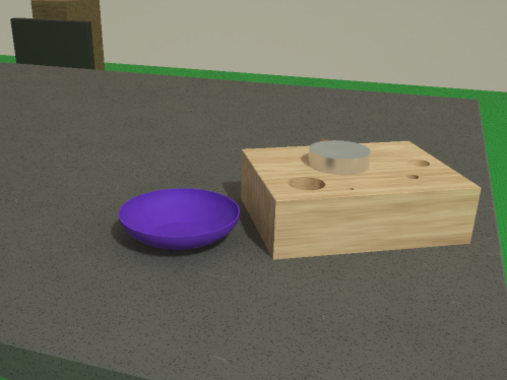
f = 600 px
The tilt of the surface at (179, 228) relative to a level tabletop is 0 degrees.
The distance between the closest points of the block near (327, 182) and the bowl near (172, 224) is 1.7 centimeters.
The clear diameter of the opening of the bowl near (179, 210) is 9.0 centimeters.
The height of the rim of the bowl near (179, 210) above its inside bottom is 2.1 centimeters.
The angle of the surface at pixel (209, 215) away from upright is 58 degrees.
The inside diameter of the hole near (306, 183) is 2.8 centimeters.
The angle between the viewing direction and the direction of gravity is 68 degrees.
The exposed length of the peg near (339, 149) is 1.3 centimeters.
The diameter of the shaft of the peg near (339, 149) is 4.9 centimeters.
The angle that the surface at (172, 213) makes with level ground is 30 degrees.
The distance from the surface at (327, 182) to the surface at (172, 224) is 12.9 centimeters.
